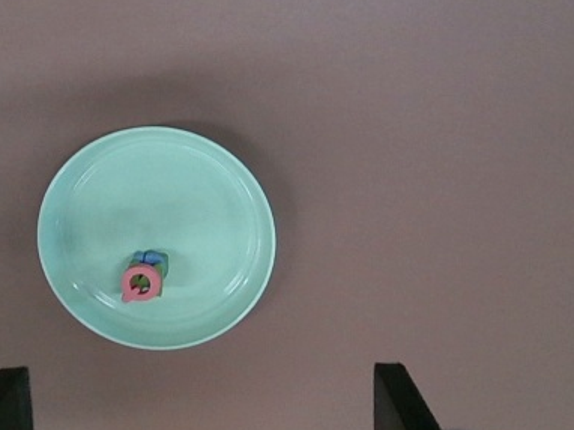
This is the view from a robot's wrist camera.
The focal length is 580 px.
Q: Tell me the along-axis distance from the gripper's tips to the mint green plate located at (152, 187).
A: 33.0 cm.
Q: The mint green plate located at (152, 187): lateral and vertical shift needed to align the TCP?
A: Left by 6.0 cm / up by 0.2 cm.
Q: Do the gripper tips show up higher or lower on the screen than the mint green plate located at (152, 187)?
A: Lower.
